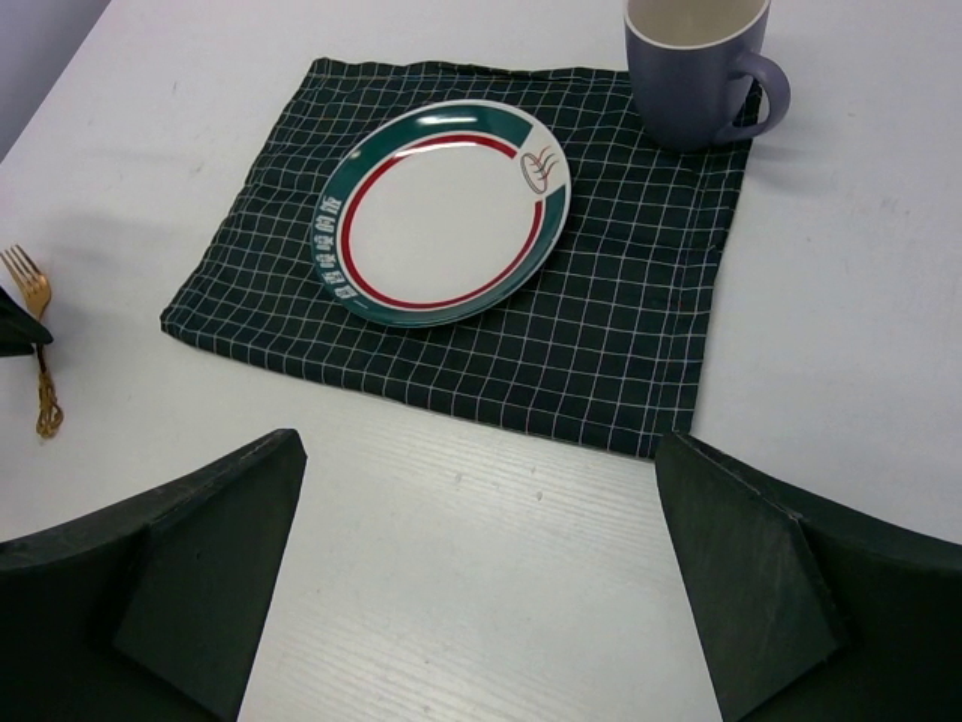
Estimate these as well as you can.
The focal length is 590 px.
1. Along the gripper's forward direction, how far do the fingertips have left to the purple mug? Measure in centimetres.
Approximately 26.6 centimetres
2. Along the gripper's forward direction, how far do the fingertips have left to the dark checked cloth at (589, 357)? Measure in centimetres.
Approximately 16.7 centimetres
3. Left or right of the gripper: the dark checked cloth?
Right
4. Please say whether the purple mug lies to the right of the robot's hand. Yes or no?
Yes
